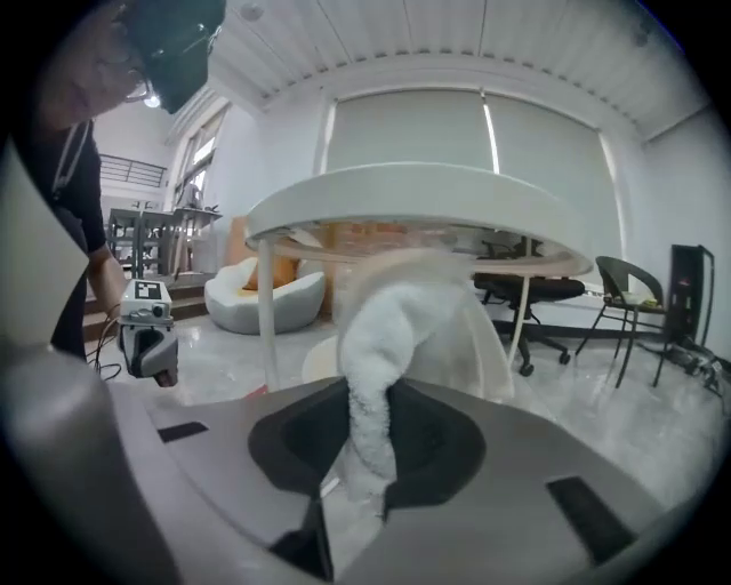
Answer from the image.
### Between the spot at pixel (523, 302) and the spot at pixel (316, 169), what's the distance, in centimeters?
200.1 cm

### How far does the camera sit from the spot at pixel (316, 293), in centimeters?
108.7 cm

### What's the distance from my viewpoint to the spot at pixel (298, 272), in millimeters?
1276 mm

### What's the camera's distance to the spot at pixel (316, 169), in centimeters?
154.3 cm

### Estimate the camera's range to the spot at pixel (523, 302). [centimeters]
35.6 cm

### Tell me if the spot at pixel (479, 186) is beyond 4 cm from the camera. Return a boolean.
true

